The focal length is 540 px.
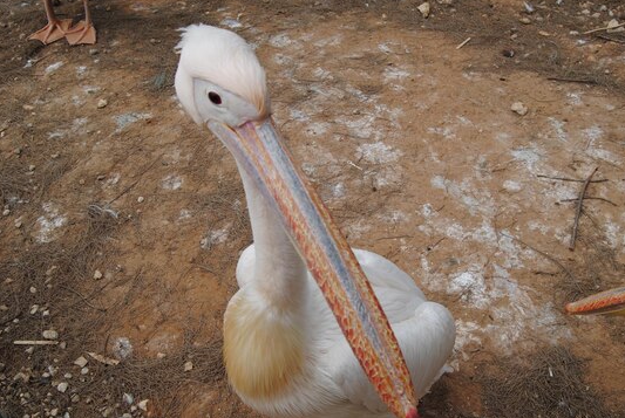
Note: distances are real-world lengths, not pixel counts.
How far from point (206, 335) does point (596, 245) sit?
2.19 meters

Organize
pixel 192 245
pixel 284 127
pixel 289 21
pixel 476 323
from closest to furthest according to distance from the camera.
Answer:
pixel 476 323, pixel 192 245, pixel 284 127, pixel 289 21

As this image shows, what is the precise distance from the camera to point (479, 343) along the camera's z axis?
8.59 ft

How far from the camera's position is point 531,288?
9.28 feet

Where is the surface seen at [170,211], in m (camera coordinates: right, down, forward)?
(-0.88, 0.02, 3.38)

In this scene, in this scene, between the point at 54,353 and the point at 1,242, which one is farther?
the point at 1,242

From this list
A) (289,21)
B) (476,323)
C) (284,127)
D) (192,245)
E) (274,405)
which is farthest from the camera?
(289,21)

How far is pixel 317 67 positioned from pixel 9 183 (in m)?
2.36

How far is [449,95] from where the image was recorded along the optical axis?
13.2 ft

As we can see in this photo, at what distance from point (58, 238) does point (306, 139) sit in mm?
1682

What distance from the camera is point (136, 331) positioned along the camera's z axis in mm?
2792

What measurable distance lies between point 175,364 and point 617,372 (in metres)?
2.09

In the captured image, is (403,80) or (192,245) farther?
(403,80)

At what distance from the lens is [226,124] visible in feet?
5.04

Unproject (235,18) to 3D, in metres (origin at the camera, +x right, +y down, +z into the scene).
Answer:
(-0.71, -1.75, 5.02)

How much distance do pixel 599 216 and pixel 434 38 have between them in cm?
217

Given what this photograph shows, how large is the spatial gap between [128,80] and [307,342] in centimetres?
338

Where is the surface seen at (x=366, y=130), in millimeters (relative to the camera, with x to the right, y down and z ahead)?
(377, -547, 3785)

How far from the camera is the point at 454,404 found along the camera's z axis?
2415mm

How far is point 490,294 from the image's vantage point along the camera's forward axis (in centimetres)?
282

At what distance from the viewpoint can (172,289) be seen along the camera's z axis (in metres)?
2.97

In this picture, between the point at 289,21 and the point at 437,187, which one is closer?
the point at 437,187

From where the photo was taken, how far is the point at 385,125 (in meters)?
3.81
